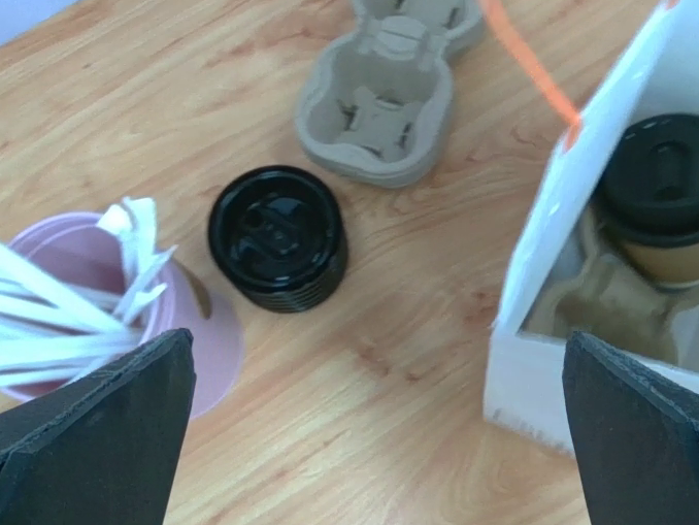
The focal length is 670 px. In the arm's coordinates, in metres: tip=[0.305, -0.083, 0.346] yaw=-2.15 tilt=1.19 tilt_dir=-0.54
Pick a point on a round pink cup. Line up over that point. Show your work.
Round pink cup: pixel (215, 348)
Going straight down, the gripper lands at: (435, 443)
Offset right in the picture ~ -0.140 m
Offset up in the picture ~ 0.058 m
Picture right, in the arm's axes = (cos(yaw), sin(yaw)) = (cos(-2.15), sin(-2.15)) = (-0.547, -0.837)
Picture up, in the arm's axes = (-sin(yaw), cos(yaw)) = (0.837, -0.547)
Move = offset right * picture right + offset up * picture up = -0.140 * (-0.547, -0.837) + 0.058 * (0.837, -0.547) = (0.125, 0.085) m
Goal = tip + move = (0.305, -0.083) + (0.125, 0.085) = (0.430, 0.002) m
Length of the move = sqrt(0.125**2 + 0.085**2) = 0.151 m
Lined up to begin with (within 0.02 m)? 0.151 >= 0.02, so no
